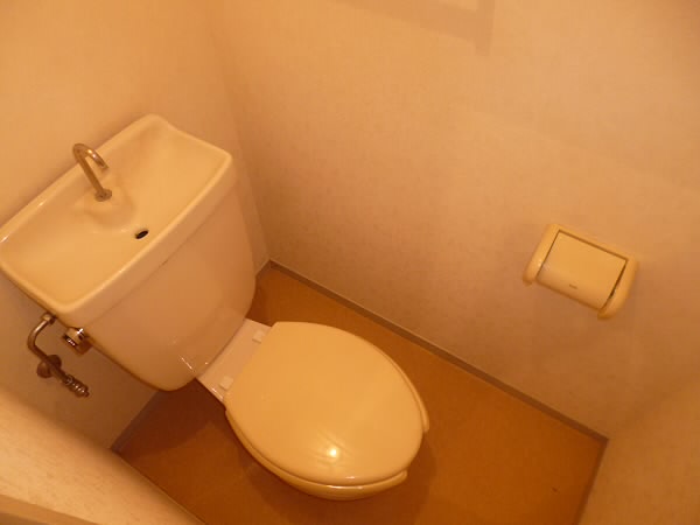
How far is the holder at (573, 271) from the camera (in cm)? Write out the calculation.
Endpoints: (535, 250), (629, 294)
True size: about 19.9 cm
Size in the image = sqrt((629 - 535)^2 + (294 - 250)^2) = 104 px
Focal length: about 490 px
Distance = focal length * true size / size in the image = 490 * 19.9 / 104 = 93.8 cm
